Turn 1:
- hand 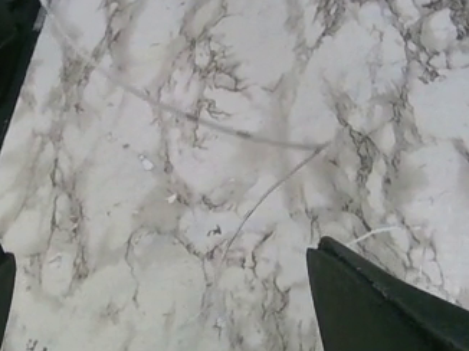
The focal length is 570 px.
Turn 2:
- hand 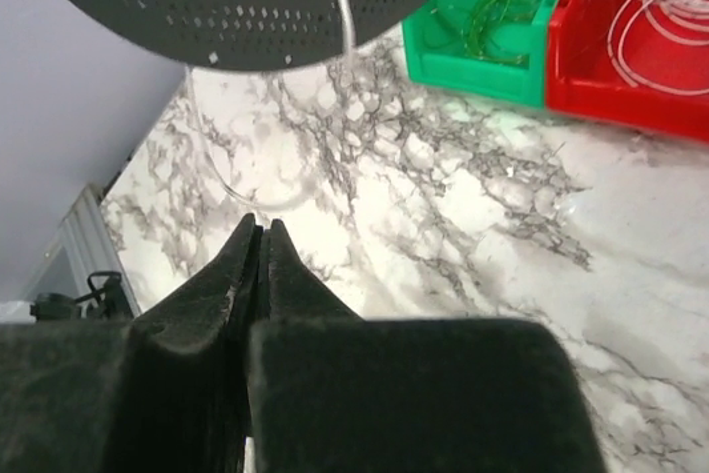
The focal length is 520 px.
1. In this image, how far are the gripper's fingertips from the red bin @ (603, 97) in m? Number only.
0.295
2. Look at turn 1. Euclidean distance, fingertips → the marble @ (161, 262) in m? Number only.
0.216
